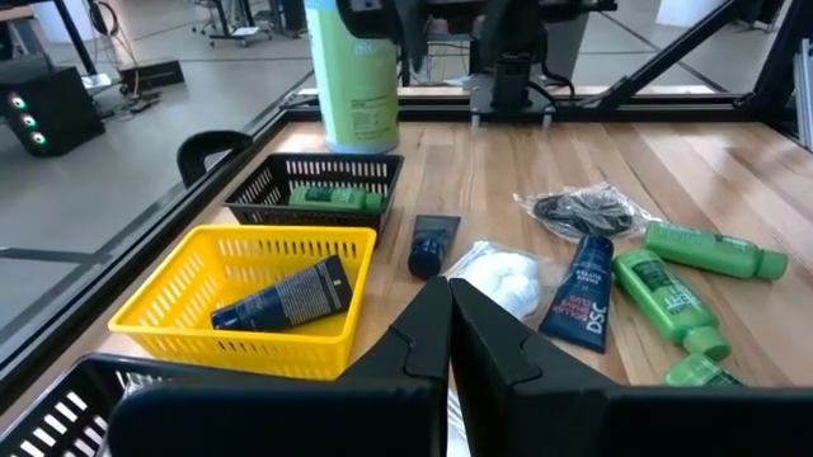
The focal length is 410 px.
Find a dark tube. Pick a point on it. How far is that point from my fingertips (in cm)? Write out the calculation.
Where the fingertips would meet: pixel (447, 304), depth ≈ 11.0 cm
Dark tube: pixel (286, 298), depth ≈ 30.7 cm
Forward = object depth − fingertip depth = 30.7 − 11.0 = 19.7 cm
Right of the fingertips ≈ -10.2 cm
Down from the fingertips ≈ 3.1 cm
Distance = √(forward² + right² + down²) = √(19.7² + (-10.2)² + 3.1²) = 22.4 cm
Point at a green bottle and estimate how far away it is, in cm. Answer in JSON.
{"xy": [333, 197], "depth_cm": 43.0}
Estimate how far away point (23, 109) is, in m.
2.585
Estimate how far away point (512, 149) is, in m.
0.563
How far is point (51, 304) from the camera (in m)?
1.591
